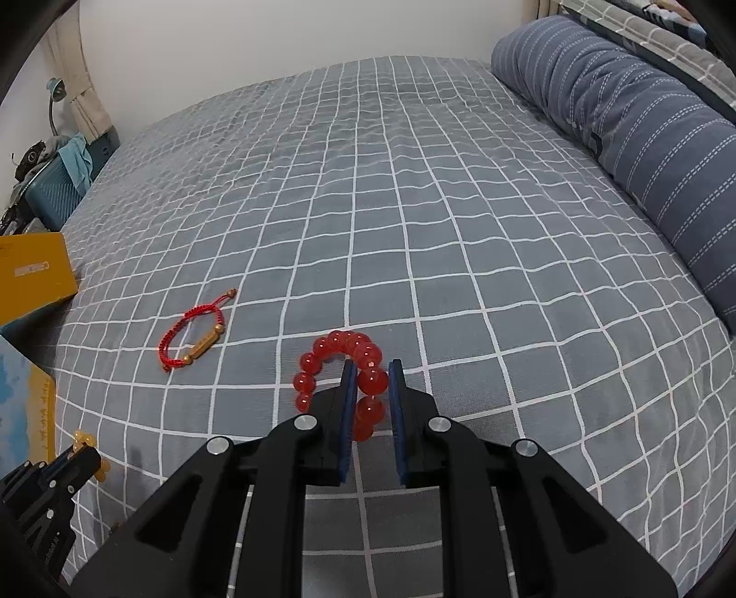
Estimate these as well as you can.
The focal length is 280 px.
Operator: What's the z-distance of the spot at pixel (420, 455) from the camera? [centimeters] Roughly is fine. Just the number.
Robot: 7
Operator: Estimate the distance from the camera to the spot at pixel (187, 216). [centimeters] Roughly is fine. Just the number.
Robot: 33
Operator: Give an estimate of the distance between the spot at pixel (187, 216) and the spot at pixel (175, 237). [centimeters] Roughly is fine. Just the number.
Robot: 5
Operator: Along the viewing direction, how far away is the spot at pixel (175, 237)? [centimeters] Roughly is fine. Just the number.
Robot: 31
